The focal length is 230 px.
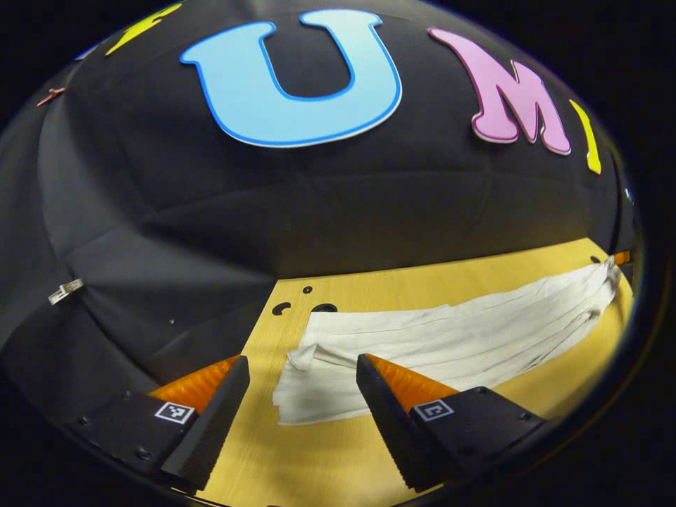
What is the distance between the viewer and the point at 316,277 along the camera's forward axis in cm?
57.5

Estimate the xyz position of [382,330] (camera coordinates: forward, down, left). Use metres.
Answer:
(0.376, 0.154, -0.082)

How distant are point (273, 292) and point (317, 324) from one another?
18.9 centimetres

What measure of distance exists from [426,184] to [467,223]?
14.7 cm

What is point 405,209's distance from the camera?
1.284 ft

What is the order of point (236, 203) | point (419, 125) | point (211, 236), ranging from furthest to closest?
point (211, 236) → point (236, 203) → point (419, 125)

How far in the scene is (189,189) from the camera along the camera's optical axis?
33.0 cm

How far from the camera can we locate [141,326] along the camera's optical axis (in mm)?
386

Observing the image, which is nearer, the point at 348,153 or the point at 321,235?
the point at 348,153

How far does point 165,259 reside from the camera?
414mm

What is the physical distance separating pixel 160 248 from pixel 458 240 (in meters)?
0.677

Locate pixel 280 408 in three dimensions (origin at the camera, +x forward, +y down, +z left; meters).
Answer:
(0.244, 0.255, 0.071)

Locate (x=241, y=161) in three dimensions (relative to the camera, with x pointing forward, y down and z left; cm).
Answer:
(30.7, -16.9, 14.8)

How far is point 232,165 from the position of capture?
1.017 ft

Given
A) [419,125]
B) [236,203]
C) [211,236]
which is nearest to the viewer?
[419,125]

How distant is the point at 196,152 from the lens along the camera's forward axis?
0.284m

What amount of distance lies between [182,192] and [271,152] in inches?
7.75

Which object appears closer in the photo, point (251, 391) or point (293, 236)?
point (251, 391)

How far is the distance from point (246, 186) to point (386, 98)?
278mm

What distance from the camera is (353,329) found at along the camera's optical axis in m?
0.389

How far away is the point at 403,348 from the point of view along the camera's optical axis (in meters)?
0.328

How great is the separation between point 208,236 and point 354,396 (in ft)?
1.442
